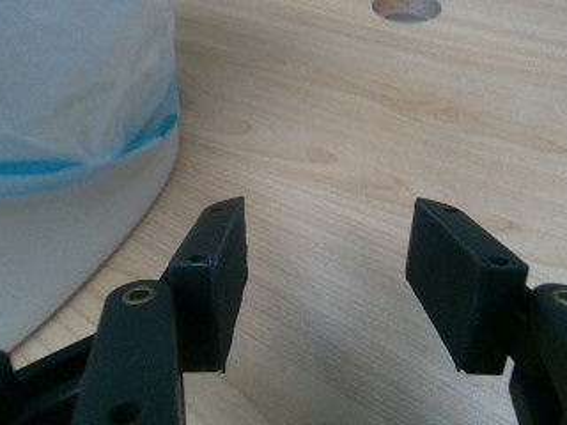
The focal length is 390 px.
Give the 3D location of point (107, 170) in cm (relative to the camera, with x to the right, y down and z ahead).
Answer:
(-6.3, -1.5, 13.9)

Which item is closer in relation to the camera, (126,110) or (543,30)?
(126,110)

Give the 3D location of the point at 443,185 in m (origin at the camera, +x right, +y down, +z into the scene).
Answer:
(0.074, -0.013, 0.176)

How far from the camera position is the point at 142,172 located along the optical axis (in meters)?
0.161

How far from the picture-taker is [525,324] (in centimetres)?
6.8

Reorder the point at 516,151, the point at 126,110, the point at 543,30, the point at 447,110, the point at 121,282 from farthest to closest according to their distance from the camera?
the point at 543,30, the point at 447,110, the point at 516,151, the point at 121,282, the point at 126,110

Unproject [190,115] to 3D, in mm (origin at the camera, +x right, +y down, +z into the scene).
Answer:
(-53, -55, 219)

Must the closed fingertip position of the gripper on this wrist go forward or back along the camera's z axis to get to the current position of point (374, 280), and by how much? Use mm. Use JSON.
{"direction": "forward", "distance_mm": 38}

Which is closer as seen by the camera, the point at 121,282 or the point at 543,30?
the point at 121,282

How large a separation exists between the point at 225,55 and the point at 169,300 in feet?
0.730

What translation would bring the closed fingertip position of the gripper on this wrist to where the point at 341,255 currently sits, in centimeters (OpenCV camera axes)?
(1.3, 1.1, 4.6)

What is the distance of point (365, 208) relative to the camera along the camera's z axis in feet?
0.561

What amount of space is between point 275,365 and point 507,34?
252mm

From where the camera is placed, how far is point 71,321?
0.150 m

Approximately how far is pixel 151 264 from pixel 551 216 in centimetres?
17.1

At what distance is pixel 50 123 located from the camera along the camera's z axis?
0.093 m

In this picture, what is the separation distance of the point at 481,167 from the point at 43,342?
0.658ft

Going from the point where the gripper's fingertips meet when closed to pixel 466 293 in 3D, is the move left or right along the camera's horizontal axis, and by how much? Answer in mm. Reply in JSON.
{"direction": "right", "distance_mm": 25}

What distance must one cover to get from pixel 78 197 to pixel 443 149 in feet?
0.531

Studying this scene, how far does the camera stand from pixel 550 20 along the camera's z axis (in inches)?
10.01

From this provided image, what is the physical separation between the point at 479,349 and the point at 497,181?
4.90 inches

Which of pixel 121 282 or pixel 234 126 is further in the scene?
pixel 234 126

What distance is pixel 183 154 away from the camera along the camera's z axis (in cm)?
20.1

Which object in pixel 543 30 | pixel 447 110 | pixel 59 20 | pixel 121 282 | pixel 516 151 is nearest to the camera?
pixel 59 20

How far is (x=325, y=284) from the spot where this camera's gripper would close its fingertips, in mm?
45

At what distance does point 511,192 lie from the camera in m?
0.170

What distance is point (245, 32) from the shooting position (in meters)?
0.270
